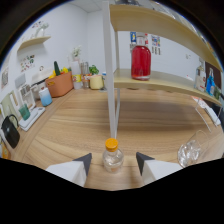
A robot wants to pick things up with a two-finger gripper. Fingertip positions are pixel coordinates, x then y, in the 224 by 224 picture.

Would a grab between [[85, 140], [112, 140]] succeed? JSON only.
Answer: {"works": false, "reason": "slips"}

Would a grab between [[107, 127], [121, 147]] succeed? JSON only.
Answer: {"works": false, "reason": "finger_hits_object"}

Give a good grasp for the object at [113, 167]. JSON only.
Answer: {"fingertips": [[96, 156], [128, 153]]}

